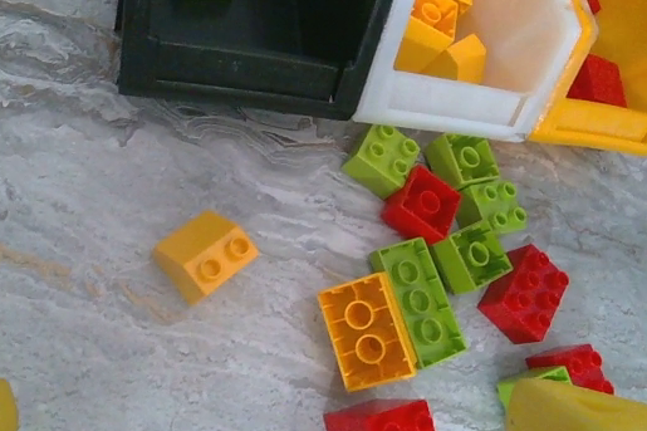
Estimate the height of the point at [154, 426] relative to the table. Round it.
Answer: Approx. 0 cm.
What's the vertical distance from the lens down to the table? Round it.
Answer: Approx. 22 cm.
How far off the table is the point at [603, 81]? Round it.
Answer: Approx. 3 cm.
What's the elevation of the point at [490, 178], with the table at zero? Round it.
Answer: Approx. 2 cm.
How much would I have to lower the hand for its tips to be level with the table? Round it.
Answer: Approx. 13 cm.
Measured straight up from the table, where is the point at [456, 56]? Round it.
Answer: Approx. 3 cm.
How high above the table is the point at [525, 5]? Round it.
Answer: Approx. 6 cm.
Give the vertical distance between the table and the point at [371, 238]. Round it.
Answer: Approx. 0 cm.
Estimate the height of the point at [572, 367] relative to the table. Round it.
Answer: Approx. 2 cm.
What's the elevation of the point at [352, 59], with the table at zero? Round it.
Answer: Approx. 5 cm.
